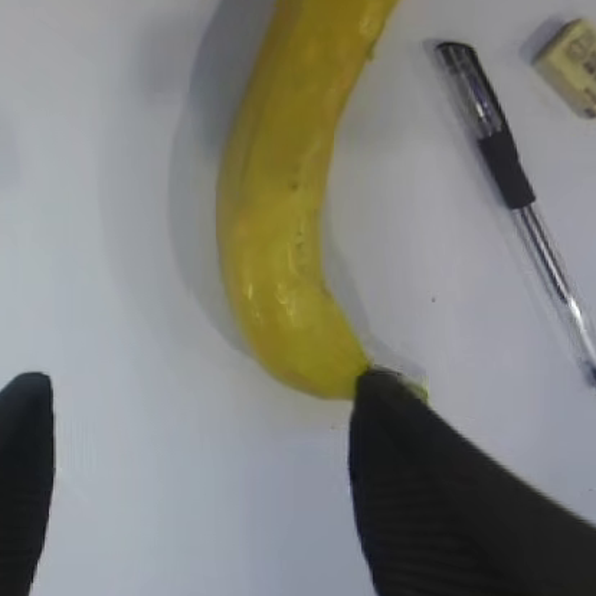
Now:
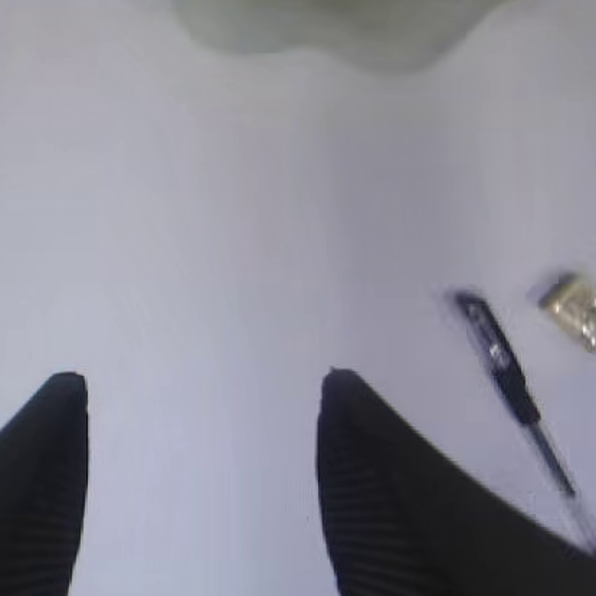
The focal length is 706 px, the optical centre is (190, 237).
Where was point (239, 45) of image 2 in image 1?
out of view
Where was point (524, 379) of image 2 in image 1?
[516, 152]
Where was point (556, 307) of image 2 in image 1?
[556, 56]
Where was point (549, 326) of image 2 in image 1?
[544, 88]
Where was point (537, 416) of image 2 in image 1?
[530, 197]
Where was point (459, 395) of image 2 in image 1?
[439, 171]
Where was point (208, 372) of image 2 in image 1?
[131, 134]
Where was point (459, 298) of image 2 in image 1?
[443, 44]
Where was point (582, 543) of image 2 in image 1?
[576, 357]
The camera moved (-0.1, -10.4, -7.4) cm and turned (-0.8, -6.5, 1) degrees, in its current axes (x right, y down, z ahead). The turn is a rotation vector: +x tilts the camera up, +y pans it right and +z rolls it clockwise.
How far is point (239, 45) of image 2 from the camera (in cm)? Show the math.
In image 1: out of view, so can't triangulate
Depth by eye ≈ 31.8 cm
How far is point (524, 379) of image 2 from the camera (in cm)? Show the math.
In image 1: (516, 152)
Lens distortion: small
With the camera's turn undone = (516, 152) rotated by (0.8, 6.5, -1) degrees = (618, 130)
Shift in y = 130 − 379 = -249 px
Pixels from centre = 130 − 237 = -107 px
Depth = (focal length × move down − pixels from centre × move ahead) / shift = (706 × (-10.4) − (-107) × (-7.4)) / (-249) = (-7342.4 − 791.8) / (-249) = -8134.2 / (-249) = 32.7 cm
